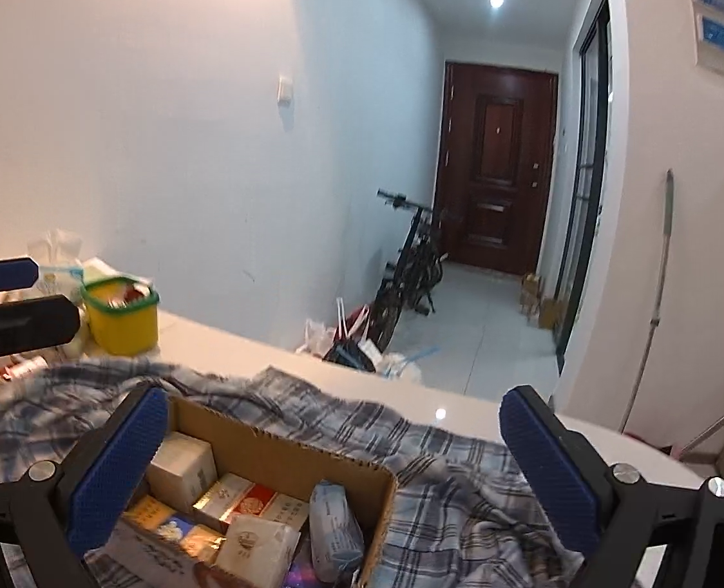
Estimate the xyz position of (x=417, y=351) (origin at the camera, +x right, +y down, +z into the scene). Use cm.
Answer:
(32.2, 33.7, 228.2)

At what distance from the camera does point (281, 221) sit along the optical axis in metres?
1.507

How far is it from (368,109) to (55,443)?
212.7 centimetres

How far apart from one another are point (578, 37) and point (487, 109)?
4.895ft

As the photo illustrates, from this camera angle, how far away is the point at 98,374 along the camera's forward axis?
0.413 m

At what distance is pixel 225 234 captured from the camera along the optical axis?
1210mm

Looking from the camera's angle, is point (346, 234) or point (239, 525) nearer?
point (239, 525)

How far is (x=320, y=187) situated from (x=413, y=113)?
1590 millimetres

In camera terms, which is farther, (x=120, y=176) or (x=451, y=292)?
(x=451, y=292)

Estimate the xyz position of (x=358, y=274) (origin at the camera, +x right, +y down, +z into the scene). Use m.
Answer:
(-0.021, -0.122, 2.424)

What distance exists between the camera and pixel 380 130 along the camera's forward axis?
2.284m

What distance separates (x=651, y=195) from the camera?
112.0cm

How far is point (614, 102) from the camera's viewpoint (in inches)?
49.56

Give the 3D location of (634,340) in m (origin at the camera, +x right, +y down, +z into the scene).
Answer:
(1.045, 0.189, 1.247)

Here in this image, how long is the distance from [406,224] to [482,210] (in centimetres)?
111.5

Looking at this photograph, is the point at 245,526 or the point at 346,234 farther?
the point at 346,234

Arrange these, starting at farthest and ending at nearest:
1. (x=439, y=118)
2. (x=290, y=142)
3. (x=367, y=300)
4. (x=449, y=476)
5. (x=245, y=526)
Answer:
(x=439, y=118)
(x=367, y=300)
(x=290, y=142)
(x=449, y=476)
(x=245, y=526)

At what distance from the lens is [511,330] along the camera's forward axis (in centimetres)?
269.6

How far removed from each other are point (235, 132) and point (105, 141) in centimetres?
48.3

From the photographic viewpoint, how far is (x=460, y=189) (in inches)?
153.05

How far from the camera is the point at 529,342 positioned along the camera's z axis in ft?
8.256

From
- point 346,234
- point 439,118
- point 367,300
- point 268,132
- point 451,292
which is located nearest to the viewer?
point 268,132

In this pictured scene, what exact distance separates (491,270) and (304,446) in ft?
13.057
